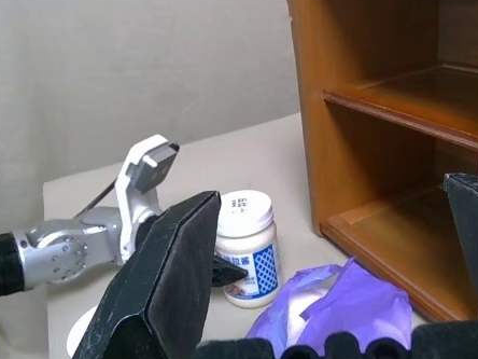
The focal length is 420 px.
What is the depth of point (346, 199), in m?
0.438
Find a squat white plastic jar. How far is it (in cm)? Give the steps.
Position in the image: (245, 239)
Endpoints: (241, 191), (252, 307)
Size in the image = √((252 - 241)² + (307 - 191)²) = 117 px
True size ≈ 10.1 cm
Distance = focal length × true size / size in the image = 420 × 10.1 / 117 = 36.3 cm
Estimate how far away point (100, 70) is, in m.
0.770
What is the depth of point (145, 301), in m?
0.069
